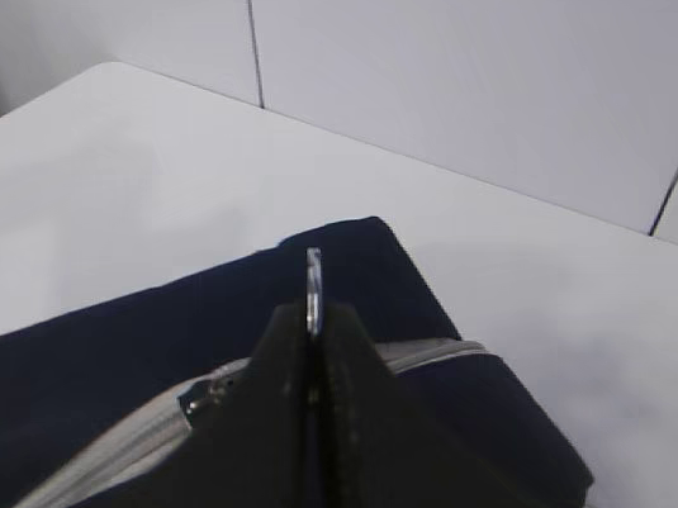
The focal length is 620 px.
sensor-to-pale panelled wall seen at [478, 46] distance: 49.9 cm.
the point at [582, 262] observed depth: 50.7 cm.
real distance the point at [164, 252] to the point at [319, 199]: 15.0 cm.
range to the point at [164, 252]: 54.0 cm.
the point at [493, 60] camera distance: 50.0 cm.
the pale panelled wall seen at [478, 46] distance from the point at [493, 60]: 1.7 cm.
